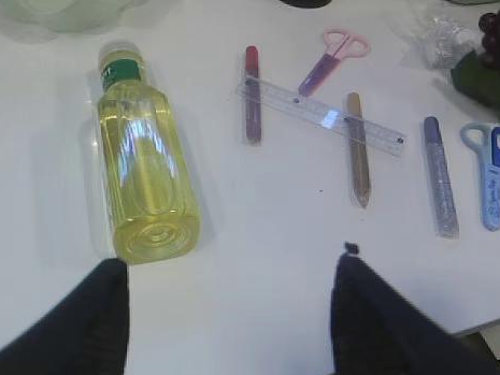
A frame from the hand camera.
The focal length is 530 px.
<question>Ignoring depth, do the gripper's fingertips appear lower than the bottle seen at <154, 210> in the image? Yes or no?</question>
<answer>Yes.</answer>
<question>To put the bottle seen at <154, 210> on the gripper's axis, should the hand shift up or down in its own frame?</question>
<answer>It's down in the gripper's frame.</answer>
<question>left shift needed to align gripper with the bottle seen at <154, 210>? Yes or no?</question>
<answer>yes</answer>
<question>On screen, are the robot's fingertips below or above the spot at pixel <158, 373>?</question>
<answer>In the camera image, the robot's fingertips are above the spot at pixel <158, 373>.</answer>
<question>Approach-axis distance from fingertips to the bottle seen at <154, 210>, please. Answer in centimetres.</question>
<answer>22.0 cm from the fingertips.</answer>
